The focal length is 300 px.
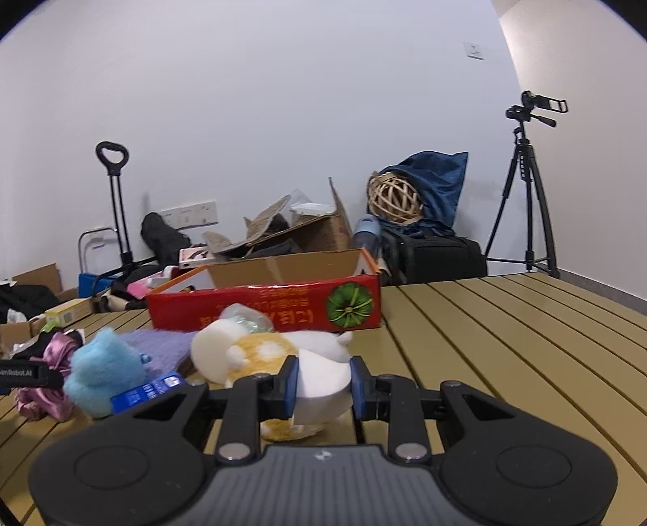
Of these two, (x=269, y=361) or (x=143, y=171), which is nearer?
(x=269, y=361)

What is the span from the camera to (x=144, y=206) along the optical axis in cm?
108.8

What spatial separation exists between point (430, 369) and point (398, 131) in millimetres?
1062

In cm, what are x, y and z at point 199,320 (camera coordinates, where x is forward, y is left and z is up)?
(38.8, 17.3, -3.9)

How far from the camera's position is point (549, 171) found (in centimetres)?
172.4

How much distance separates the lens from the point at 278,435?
7.35 inches

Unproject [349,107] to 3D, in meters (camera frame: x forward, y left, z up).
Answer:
(1.017, -0.094, 0.717)

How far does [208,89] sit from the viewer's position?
971 millimetres

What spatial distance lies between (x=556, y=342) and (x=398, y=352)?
19.5cm

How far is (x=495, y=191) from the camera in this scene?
1111mm

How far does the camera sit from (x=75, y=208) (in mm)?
1058

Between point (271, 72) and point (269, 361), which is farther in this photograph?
point (271, 72)

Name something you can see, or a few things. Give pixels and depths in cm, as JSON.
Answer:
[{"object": "table", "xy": [506, 324], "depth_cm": 34.3}]

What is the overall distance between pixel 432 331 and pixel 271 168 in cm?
95.3

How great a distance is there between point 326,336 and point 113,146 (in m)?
1.084

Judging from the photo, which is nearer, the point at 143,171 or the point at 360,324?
the point at 360,324

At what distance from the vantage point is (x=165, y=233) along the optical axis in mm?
1018

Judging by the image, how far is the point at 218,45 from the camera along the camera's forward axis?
35.80 inches
